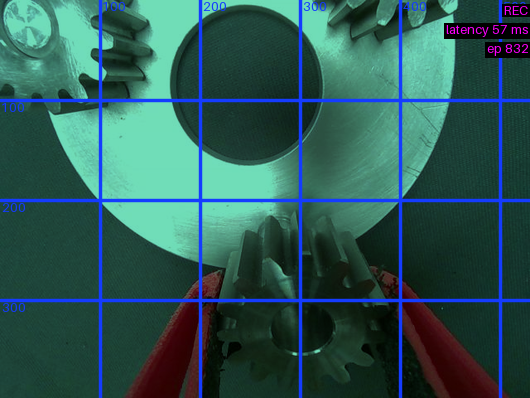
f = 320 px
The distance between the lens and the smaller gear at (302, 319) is 8.1 cm.
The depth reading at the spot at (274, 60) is 10.7 cm.
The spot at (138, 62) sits 10.2 cm from the camera.
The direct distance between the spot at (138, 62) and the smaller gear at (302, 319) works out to 9.2 cm.
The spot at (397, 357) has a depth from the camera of 7.3 cm.
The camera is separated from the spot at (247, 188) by 11.7 cm.
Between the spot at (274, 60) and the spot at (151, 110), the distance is 4.5 cm.
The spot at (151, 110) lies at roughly 10.8 cm from the camera.
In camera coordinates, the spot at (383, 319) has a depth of 7.9 cm.
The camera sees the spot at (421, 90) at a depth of 10.6 cm.
